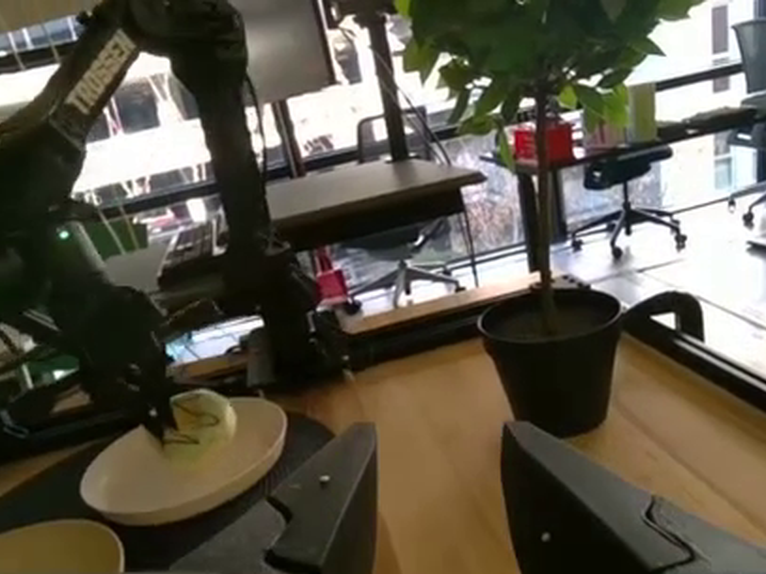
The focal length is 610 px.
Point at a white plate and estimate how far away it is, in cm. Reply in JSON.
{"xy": [143, 490], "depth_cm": 56.1}
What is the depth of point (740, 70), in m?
3.515
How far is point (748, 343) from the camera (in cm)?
237.6
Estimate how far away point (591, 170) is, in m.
3.526
